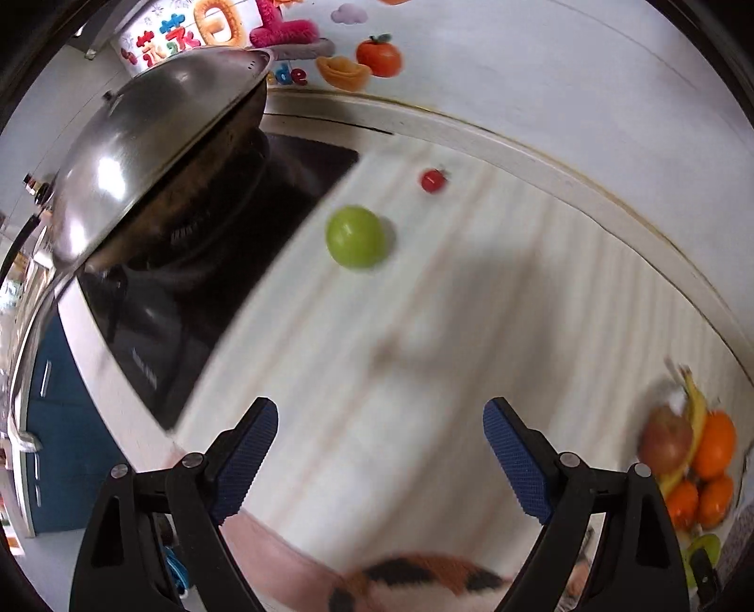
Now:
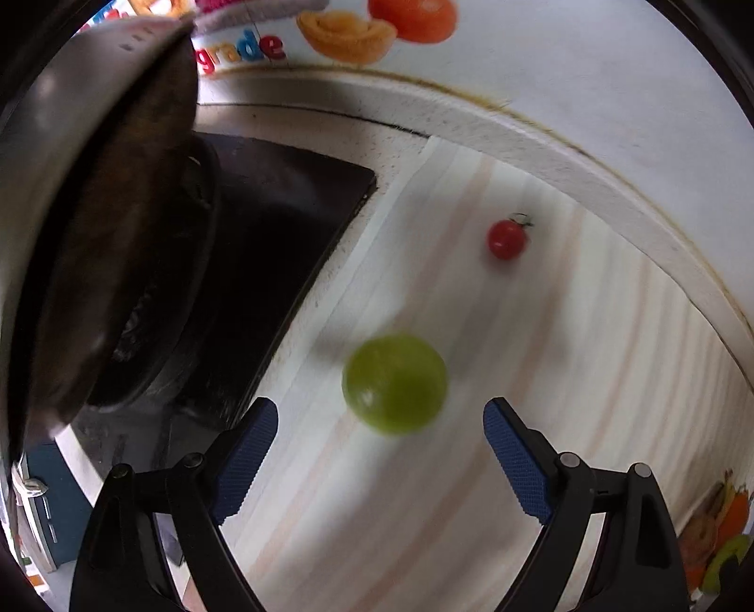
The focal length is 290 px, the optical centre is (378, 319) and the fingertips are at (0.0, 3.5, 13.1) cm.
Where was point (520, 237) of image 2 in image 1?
[441, 178]
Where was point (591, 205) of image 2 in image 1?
[500, 164]
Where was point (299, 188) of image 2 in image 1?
[308, 165]
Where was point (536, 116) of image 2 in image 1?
[454, 113]
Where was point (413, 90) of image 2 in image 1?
[383, 105]
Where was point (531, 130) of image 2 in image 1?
[451, 121]
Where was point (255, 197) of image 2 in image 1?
[281, 168]
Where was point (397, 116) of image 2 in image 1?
[374, 121]
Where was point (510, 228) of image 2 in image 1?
[431, 173]
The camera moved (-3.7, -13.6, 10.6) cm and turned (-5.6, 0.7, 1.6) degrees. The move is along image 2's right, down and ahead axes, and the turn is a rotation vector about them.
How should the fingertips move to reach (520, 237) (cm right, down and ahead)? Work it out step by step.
Match in image 1: (441, 178)
Lens distortion: too large to triangulate
Depth by eye: about 17.6 cm
Right of the camera: about 9.8 cm
Down from the camera: about -5.7 cm
From the fingertips = (right, down, depth) - fingertips = (9.8, -5.7, 17.6) - (0.0, 3.5, 13.1) = (9.8, -9.2, 4.5) cm
Would the fingertips close on that exact spot? no
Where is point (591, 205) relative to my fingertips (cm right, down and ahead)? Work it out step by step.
Match in image 1: (500, 164)
Lens distortion: too large to triangulate
Depth by eye: about 19.0 cm
Right of the camera: about 18.9 cm
Down from the camera: about -10.0 cm
From the fingertips = (right, down, depth) - fingertips = (18.9, -10.0, 19.0) - (0.0, 3.5, 13.1) = (18.9, -13.5, 5.9) cm
Would the fingertips close on that exact spot? no
